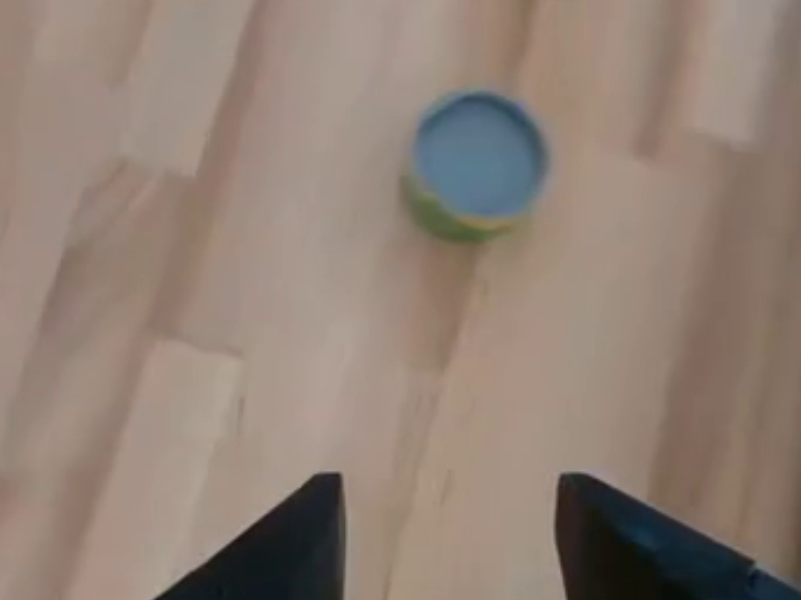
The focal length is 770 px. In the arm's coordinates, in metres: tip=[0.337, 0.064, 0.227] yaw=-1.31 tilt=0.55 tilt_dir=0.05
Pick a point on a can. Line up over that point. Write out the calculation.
Can: pixel (479, 155)
Where the gripper would land: (344, 508)
Gap right in the picture ≈ 0.060 m
Gap up in the picture ≈ 0.164 m
Picture right, in the arm's axes = (cos(yaw), sin(yaw)) = (cos(-1.31), sin(-1.31)) = (0.258, -0.966)
Picture up, in the arm's axes = (-sin(yaw), cos(yaw)) = (0.966, 0.258)
Move = gap right × picture right + gap up × picture up = 0.060 × (0.258, -0.966) + 0.164 × (0.966, 0.258) = (0.174, -0.016) m
Target = tip + move = (0.337, 0.064) + (0.174, -0.016) = (0.511, 0.048) m
Distance to move = √(0.174² + (-0.016)²) = 0.175 m
Lined up before moving (within 0.02 m)? 0.175 ≥ 0.02, so no
